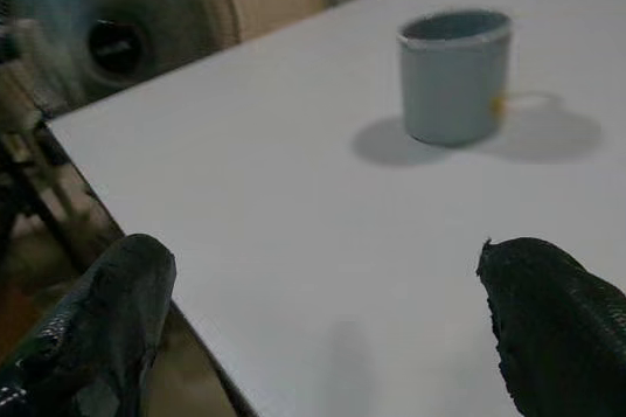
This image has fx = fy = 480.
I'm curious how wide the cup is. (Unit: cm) around 7.3 centimeters
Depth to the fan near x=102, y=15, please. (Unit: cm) around 84.8 centimeters
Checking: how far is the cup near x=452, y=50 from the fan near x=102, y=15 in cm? around 74.2 centimeters
